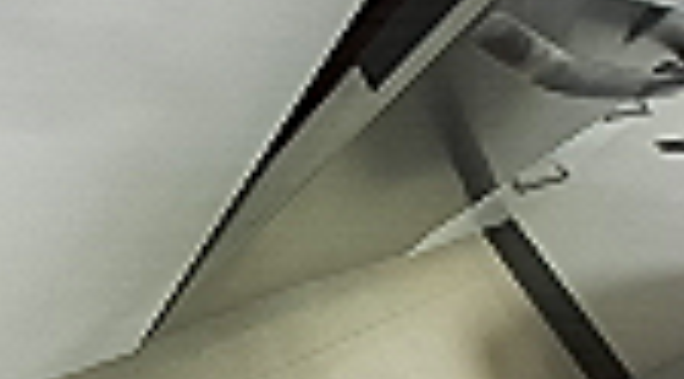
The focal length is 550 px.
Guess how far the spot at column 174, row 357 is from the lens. 94.1 centimetres from the camera.
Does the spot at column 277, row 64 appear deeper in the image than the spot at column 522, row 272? no
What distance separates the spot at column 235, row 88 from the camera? 39.4 centimetres.
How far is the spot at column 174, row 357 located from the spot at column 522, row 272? Around 102.7 centimetres, point to point.
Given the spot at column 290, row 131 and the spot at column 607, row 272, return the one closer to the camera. The spot at column 290, row 131 is the nearer one.
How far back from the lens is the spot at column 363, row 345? Roughly 116.4 centimetres from the viewpoint.
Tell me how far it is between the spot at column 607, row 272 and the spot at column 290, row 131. roughly 122.5 centimetres
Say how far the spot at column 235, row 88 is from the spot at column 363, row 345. They're about 87.6 centimetres apart.
